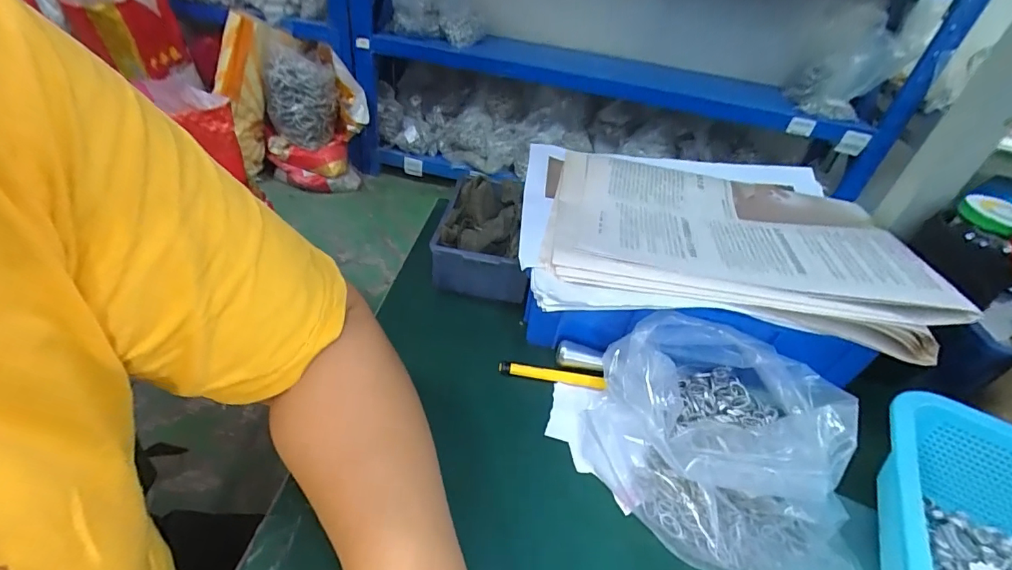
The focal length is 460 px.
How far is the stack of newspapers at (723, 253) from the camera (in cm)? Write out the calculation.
Opposite edges: (522, 244), (979, 311)
Physical span ≈ 38.8 cm
Span in the image = √((979 − 522)² + (311 − 244)²) = 462 px
Depth = focal length × physical span / span in the image = 460 × 38.8 / 462 = 38.6 cm
